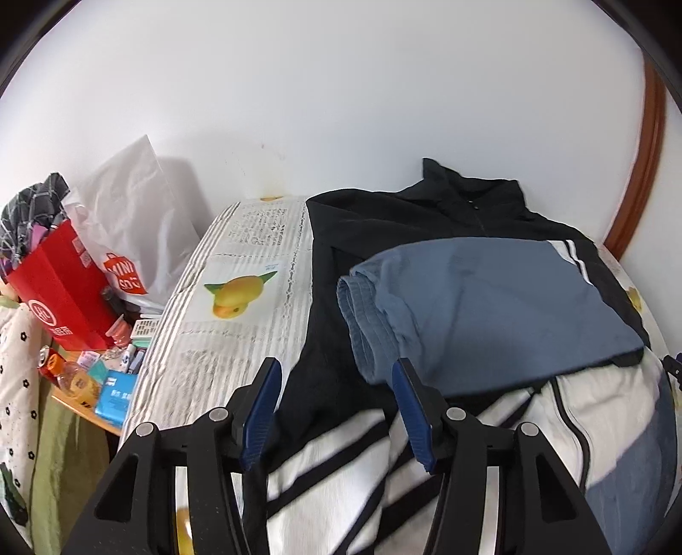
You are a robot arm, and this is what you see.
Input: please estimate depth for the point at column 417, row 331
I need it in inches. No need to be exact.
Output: It's roughly 8 inches from the lens.
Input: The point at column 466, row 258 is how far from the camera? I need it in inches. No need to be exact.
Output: Looks like 10 inches.
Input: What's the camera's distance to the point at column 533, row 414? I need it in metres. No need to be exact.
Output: I'd say 0.16 metres.
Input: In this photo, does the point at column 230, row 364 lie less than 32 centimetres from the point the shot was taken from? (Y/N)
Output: Y
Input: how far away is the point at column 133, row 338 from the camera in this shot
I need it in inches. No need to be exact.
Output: The point at column 133, row 338 sits about 15 inches away.
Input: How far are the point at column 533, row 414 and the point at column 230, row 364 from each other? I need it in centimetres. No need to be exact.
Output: Just about 27 centimetres.
